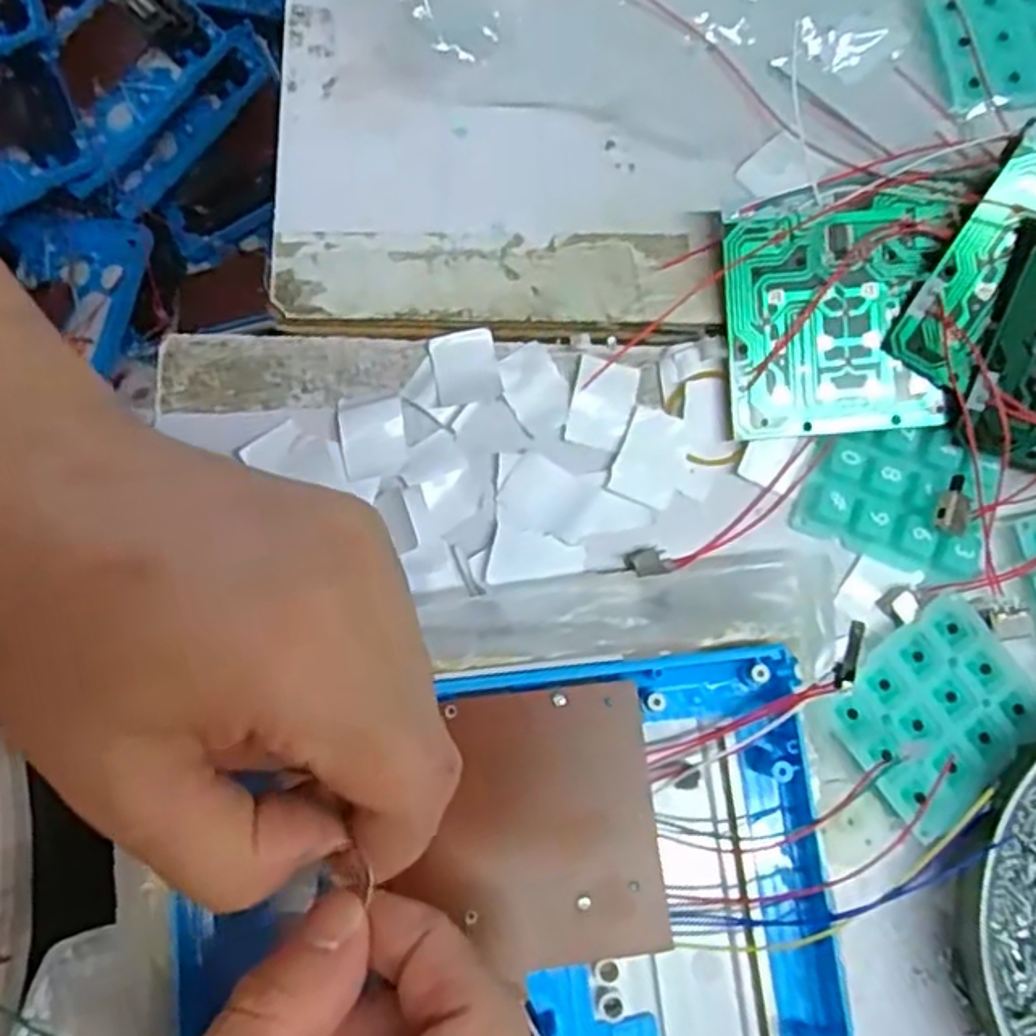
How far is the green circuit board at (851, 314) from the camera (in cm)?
27.9
